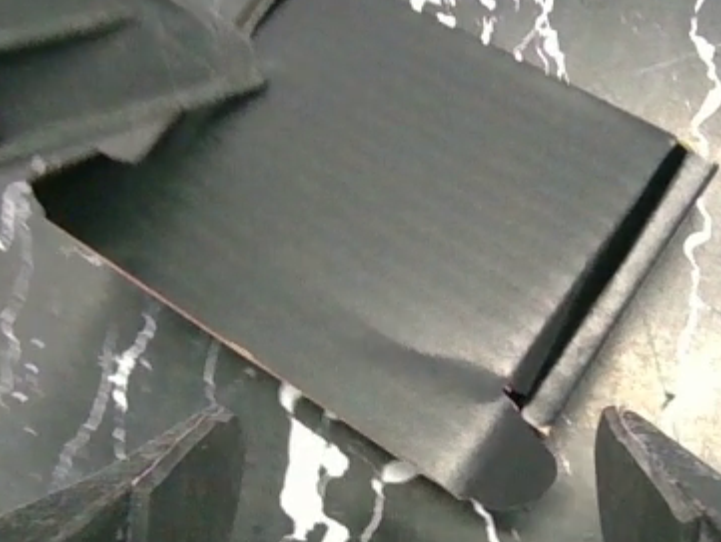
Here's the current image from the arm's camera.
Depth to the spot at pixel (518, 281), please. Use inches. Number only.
7.8
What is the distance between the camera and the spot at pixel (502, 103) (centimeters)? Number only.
22.3
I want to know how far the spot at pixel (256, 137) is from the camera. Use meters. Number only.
0.227
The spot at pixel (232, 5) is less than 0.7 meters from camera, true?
yes
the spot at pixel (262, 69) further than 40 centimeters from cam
no
